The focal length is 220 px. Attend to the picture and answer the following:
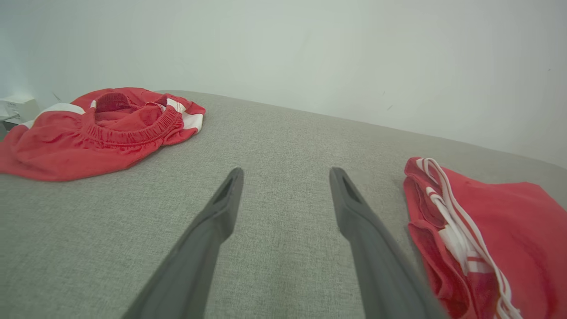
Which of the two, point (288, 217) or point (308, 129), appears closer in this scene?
point (288, 217)

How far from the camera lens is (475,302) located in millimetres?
155

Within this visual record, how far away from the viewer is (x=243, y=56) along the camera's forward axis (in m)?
0.554

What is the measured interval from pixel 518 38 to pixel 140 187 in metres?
0.821

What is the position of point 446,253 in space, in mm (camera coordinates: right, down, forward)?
(143, 76, 184)

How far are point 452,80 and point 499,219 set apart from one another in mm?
504

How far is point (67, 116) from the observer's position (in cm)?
26.2

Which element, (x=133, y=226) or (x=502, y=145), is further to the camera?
(x=502, y=145)

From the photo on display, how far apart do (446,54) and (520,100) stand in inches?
10.30

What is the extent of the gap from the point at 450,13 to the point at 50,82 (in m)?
1.128

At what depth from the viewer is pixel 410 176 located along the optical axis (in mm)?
244

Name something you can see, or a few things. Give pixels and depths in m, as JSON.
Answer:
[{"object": "folded red garment", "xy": [509, 235], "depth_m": 0.186}]

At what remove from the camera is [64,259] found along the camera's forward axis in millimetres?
154

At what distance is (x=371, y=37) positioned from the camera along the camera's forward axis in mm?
510

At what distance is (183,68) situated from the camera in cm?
58.2

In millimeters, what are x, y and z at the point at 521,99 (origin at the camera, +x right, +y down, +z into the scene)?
(645, -184, 549)

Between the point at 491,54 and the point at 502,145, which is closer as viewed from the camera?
the point at 491,54

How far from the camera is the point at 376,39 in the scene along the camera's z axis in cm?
51.0
